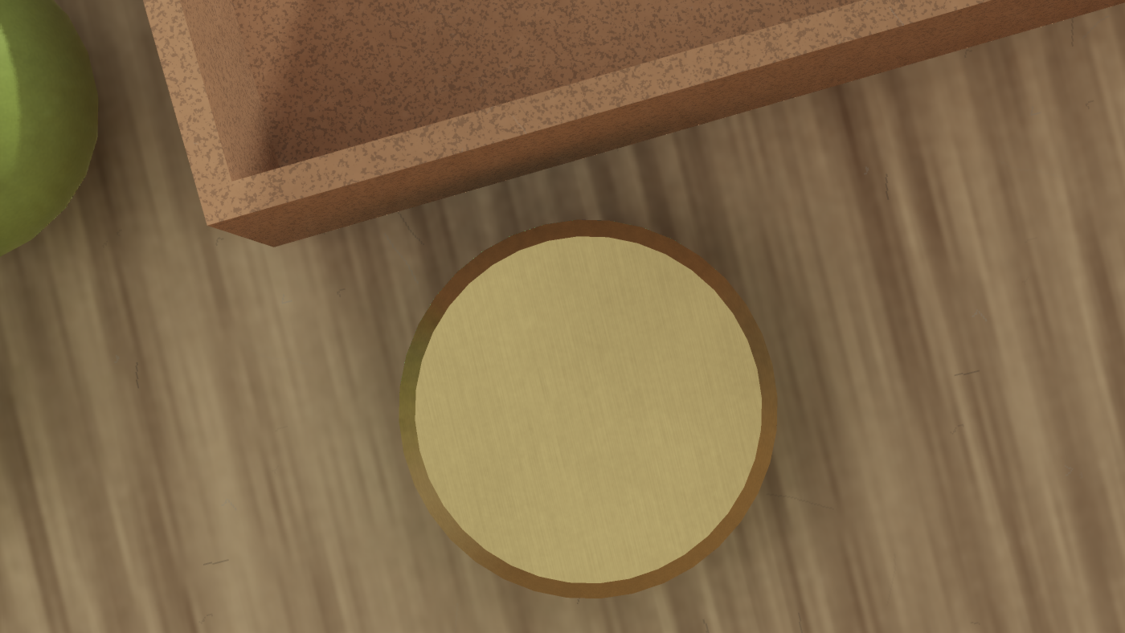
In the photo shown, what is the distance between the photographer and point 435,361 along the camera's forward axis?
363mm

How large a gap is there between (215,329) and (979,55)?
198 millimetres

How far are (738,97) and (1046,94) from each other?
0.086 metres

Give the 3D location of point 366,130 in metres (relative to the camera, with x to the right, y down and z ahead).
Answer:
(-0.047, -0.045, 0.396)

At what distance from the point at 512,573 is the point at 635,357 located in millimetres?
55

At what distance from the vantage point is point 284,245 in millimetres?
398

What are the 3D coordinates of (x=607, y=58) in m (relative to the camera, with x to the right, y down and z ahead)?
(0.011, -0.062, 0.396)

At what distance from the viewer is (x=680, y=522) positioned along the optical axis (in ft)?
1.189

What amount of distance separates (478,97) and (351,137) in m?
0.032

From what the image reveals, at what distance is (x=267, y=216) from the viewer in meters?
0.336

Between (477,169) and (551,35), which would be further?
(551,35)

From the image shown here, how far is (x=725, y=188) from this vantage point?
1.308 ft

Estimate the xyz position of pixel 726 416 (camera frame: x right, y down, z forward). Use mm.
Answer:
(36, 22, 363)

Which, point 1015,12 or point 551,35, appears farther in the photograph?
point 551,35

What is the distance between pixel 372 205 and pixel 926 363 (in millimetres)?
139

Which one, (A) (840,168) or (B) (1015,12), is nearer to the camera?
(B) (1015,12)

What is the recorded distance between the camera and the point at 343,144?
15.58 inches

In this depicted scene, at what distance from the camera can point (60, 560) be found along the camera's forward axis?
39.7 cm

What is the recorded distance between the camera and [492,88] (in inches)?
15.59

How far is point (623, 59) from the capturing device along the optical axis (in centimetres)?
39.6

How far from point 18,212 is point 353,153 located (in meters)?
0.082
